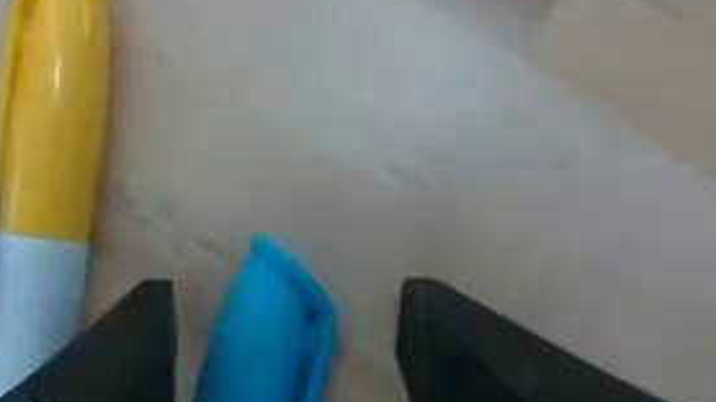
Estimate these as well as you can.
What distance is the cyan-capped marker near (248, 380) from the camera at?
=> 10.4 centimeters
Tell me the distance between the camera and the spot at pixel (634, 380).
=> 11.5 centimeters
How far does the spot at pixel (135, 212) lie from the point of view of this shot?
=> 11.4 centimeters
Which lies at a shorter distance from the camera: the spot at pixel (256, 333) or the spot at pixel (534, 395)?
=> the spot at pixel (534, 395)
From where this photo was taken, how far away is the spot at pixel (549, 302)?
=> 11.5 centimeters
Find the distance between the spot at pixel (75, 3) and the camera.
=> 10.4 centimeters
